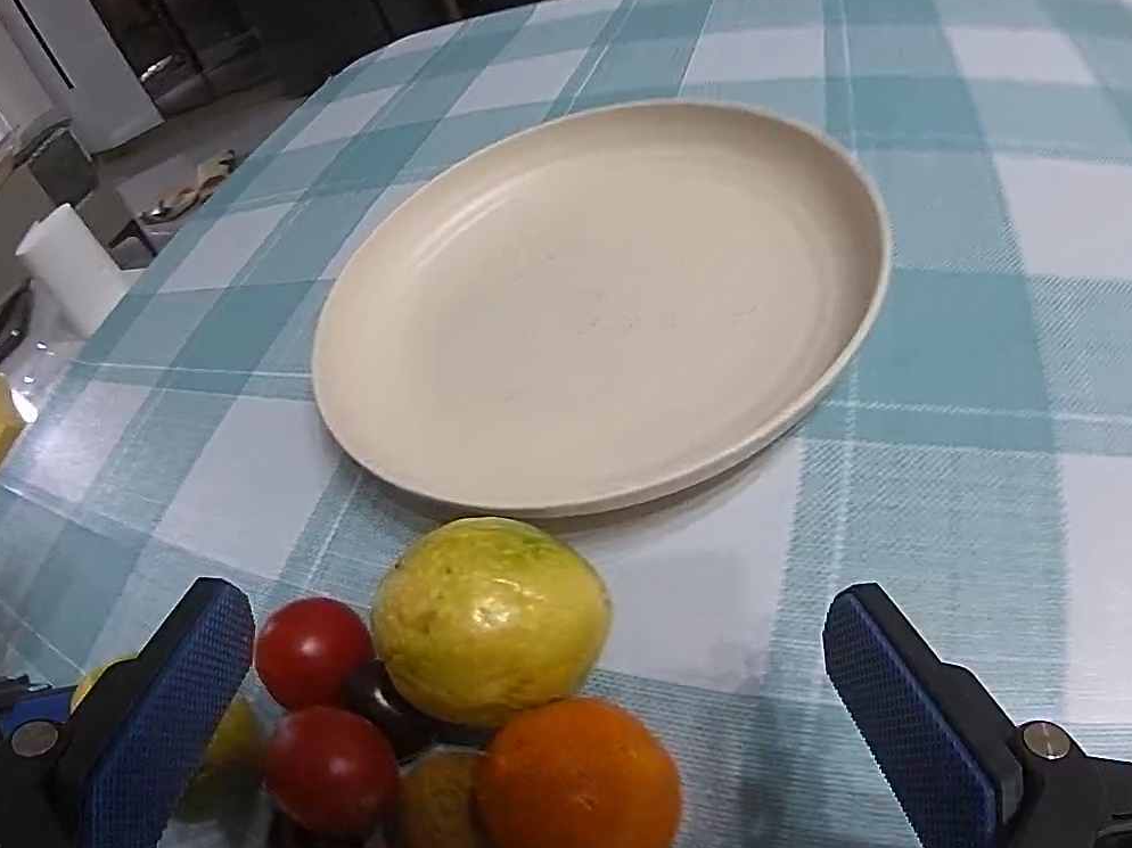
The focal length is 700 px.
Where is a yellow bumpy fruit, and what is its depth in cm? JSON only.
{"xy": [492, 617], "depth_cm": 14.3}
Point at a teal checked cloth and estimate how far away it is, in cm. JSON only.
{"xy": [1074, 318], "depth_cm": 18.6}
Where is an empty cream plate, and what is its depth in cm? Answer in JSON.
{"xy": [603, 305], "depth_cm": 25.8}
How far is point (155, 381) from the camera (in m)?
0.352
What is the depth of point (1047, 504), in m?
0.154
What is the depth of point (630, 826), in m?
0.118
